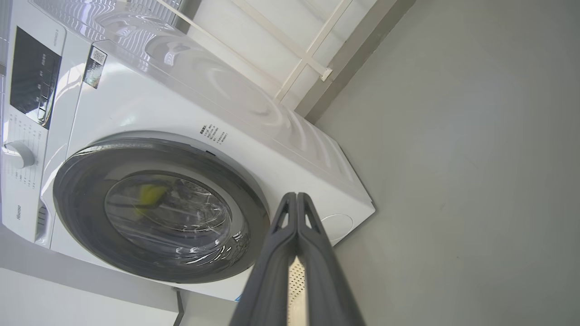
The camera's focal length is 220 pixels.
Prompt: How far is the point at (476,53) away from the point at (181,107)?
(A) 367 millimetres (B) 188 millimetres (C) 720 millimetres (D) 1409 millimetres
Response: C

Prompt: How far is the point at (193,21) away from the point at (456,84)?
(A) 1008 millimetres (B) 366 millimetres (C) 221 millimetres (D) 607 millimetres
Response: A

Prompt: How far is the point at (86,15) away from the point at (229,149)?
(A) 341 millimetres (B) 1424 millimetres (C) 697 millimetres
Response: A

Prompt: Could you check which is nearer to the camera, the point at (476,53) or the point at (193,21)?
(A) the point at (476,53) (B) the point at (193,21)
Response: A

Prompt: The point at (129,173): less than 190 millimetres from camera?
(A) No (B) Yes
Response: A

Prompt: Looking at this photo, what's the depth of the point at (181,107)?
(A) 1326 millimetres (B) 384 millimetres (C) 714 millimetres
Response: B

